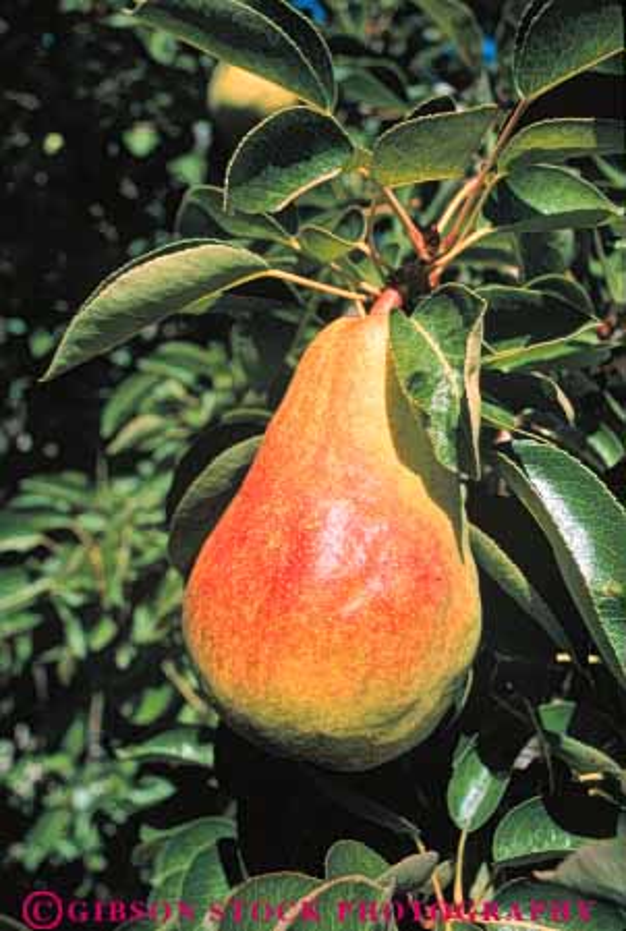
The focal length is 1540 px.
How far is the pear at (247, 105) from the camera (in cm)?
59.3
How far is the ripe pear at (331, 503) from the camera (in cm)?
34.6
